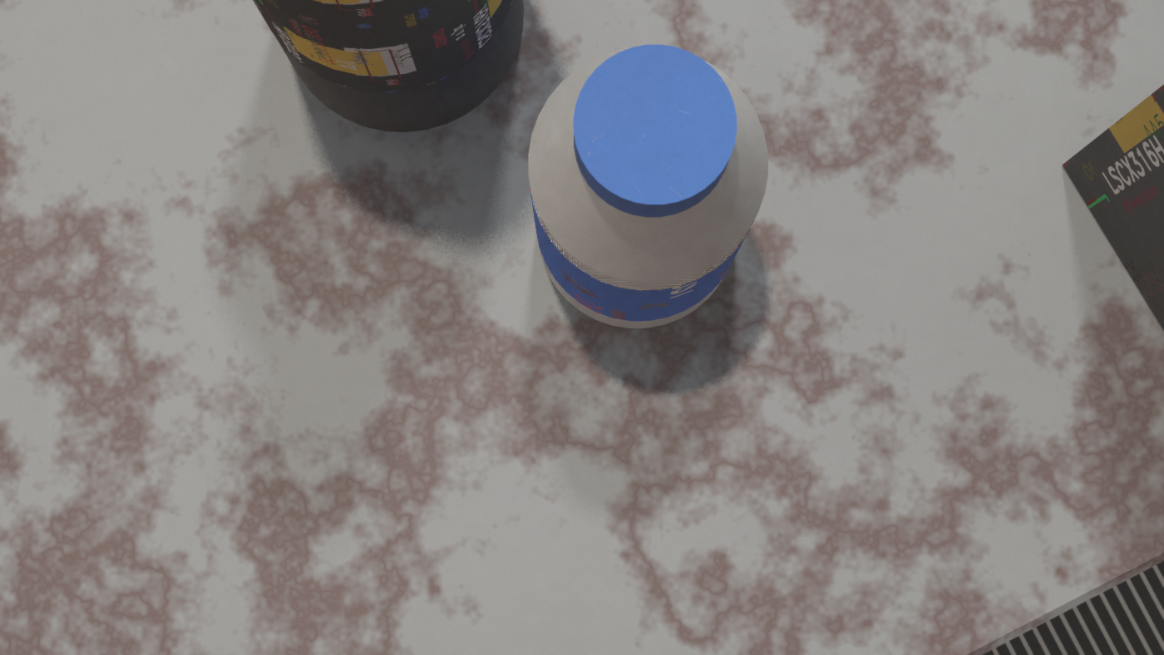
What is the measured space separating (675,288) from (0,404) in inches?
6.84

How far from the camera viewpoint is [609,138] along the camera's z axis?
1.101 feet

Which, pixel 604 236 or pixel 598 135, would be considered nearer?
pixel 598 135

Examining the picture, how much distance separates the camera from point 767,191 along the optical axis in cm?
45.0

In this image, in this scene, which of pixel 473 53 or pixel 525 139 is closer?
pixel 473 53

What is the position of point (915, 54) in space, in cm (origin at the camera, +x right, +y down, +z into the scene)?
(8.2, -6.7, 45.4)

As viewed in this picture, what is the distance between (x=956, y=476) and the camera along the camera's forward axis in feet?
1.448

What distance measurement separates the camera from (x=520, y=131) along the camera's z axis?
451mm

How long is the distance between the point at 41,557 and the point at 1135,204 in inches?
10.60

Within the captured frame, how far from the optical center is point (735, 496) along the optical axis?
1.446 ft

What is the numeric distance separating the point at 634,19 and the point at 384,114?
69mm

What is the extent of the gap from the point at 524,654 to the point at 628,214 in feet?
0.438

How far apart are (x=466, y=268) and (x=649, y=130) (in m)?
0.121

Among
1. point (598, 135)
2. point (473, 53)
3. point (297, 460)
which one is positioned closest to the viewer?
point (598, 135)

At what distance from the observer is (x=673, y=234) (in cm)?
35.5

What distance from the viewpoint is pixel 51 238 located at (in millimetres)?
448

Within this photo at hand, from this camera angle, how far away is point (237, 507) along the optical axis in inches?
17.34

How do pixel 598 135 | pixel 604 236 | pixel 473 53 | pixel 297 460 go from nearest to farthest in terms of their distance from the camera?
1. pixel 598 135
2. pixel 604 236
3. pixel 473 53
4. pixel 297 460

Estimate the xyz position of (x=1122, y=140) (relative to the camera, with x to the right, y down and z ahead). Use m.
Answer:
(0.120, -0.041, 0.406)

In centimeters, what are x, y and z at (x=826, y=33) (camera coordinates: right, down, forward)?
(6.0, -7.3, 45.4)

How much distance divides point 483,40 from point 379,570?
5.06 inches

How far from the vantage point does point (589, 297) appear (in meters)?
0.413
